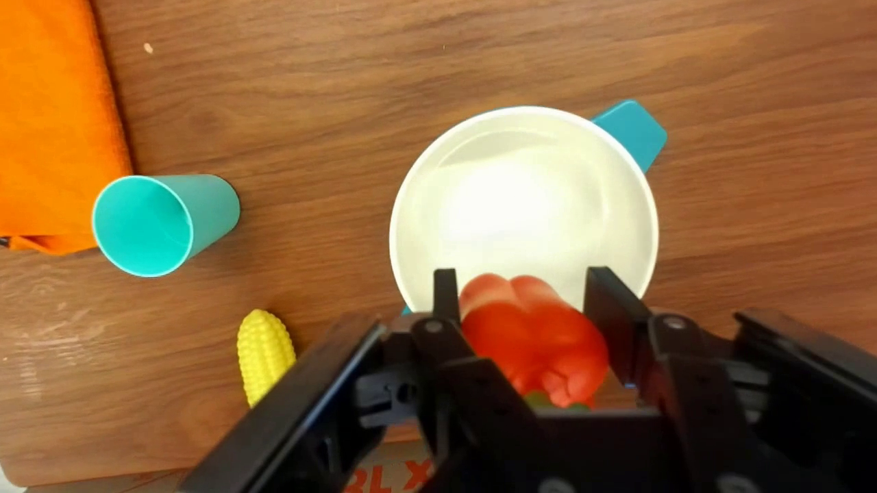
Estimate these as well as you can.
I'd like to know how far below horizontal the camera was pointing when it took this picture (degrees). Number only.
77

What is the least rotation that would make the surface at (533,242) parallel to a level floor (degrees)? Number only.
2

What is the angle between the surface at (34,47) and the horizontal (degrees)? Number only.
3

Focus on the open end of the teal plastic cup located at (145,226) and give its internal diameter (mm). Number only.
46

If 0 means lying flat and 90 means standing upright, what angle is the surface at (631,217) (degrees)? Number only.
79

